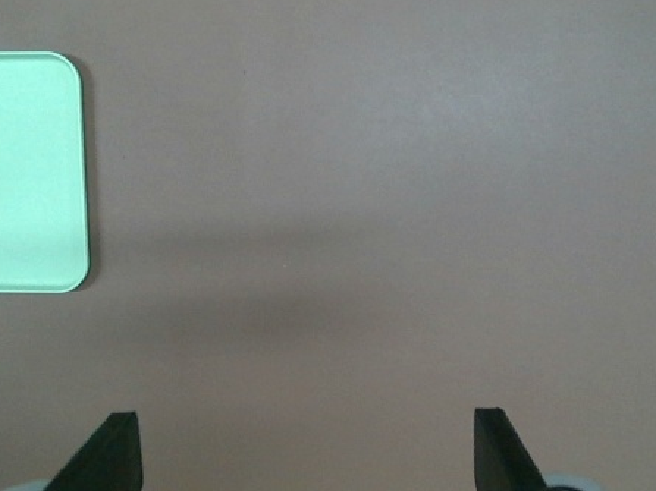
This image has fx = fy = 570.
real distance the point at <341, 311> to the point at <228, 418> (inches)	7.2
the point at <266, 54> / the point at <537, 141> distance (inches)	12.0
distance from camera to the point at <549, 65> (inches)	22.8
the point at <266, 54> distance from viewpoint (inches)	23.6
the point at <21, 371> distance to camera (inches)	26.5
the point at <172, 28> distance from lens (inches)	23.6
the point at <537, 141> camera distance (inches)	23.4
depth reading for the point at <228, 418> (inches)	26.3
